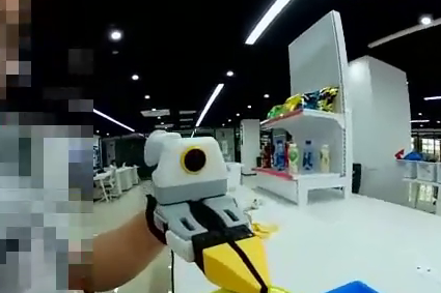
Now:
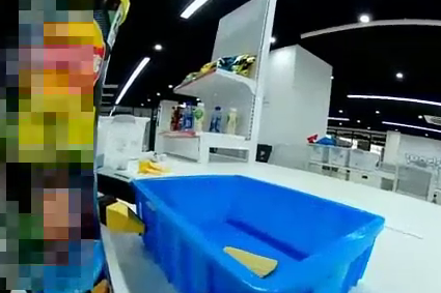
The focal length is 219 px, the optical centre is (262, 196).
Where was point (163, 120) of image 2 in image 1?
[248, 140]
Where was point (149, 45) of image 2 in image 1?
[221, 72]
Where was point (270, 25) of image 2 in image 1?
[343, 50]
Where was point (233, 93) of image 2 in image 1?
[323, 130]
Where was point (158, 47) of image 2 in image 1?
[230, 73]
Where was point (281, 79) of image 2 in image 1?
[360, 95]
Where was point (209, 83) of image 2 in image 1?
[296, 121]
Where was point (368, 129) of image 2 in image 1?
out of view
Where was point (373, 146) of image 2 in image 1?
out of view
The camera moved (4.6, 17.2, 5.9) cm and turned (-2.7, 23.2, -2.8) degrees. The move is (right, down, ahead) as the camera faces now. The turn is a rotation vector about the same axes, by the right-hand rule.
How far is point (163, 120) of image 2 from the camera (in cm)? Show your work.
Same point in image 1: (248, 140)
Lens distortion: too large to triangulate
Depth ≈ 641.8 cm
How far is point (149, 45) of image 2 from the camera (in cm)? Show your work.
Same point in image 1: (221, 72)
Lens distortion: too large to triangulate
Depth ≈ 300.1 cm
